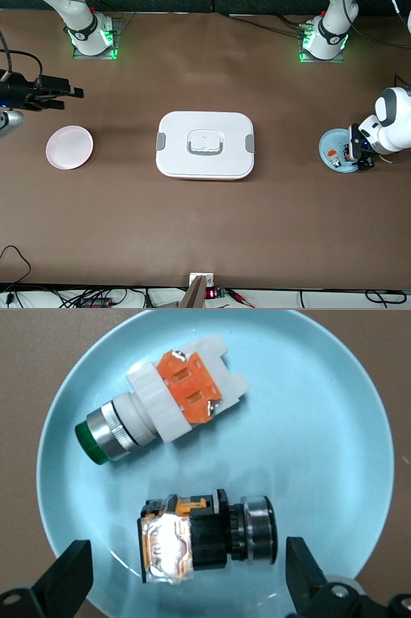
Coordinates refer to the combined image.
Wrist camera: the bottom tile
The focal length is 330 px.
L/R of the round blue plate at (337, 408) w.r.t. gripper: right
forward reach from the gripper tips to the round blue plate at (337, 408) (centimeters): 2.9
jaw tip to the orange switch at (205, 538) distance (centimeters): 1.2
